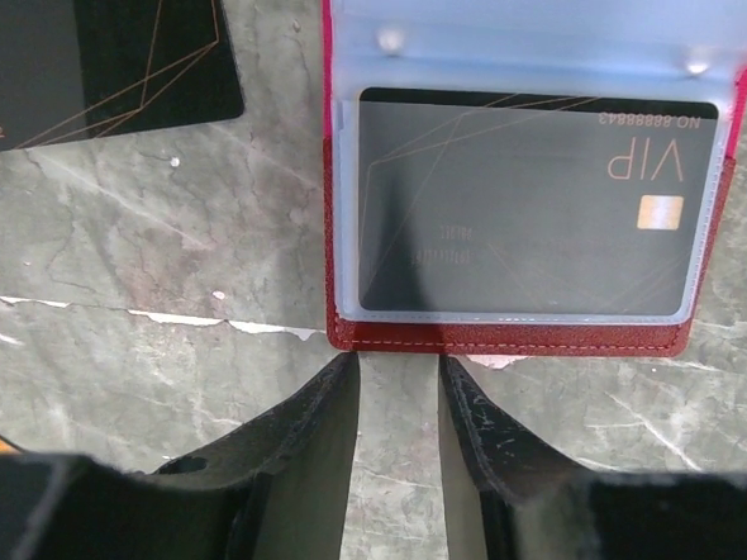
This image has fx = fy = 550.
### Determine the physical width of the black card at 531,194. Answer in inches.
Close to 2.1 inches.

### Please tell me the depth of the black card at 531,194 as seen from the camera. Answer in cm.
Maybe 13.3 centimetres.

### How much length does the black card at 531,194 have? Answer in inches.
Roughly 3.4 inches.

